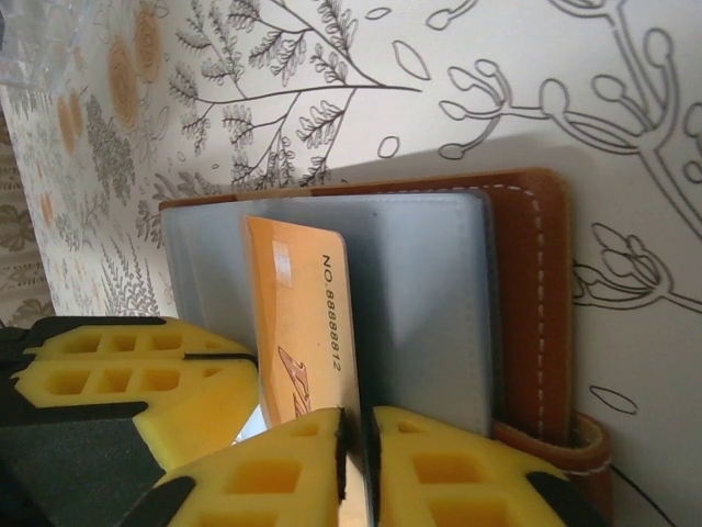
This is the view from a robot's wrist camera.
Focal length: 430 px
Prompt: Sideways adjustment for the orange VIP card in mm?
Response: left by 13

Prompt: What distance separates the orange VIP card from the camera in mm? Number only.
Response: 95

Prompt: Say whether I should move up or down, in my camera's view, to point at the orange VIP card.
Response: up

